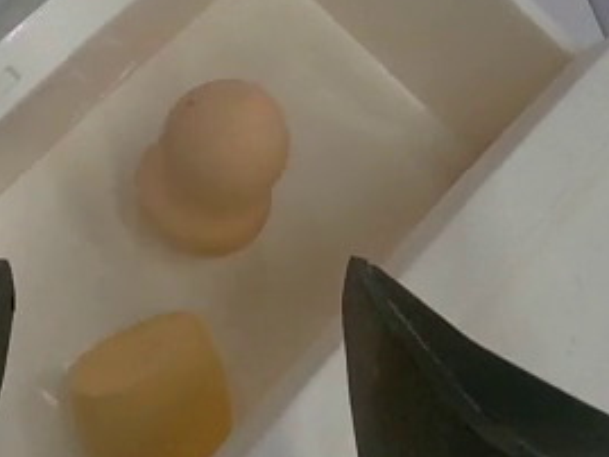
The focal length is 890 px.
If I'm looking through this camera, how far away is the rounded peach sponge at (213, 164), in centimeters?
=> 24.4cm
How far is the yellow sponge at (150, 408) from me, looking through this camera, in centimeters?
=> 21.9cm
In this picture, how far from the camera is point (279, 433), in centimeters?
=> 17.5cm
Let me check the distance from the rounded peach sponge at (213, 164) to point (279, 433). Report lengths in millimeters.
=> 92mm
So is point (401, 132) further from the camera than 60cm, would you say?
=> Nope
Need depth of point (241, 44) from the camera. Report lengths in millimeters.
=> 287mm
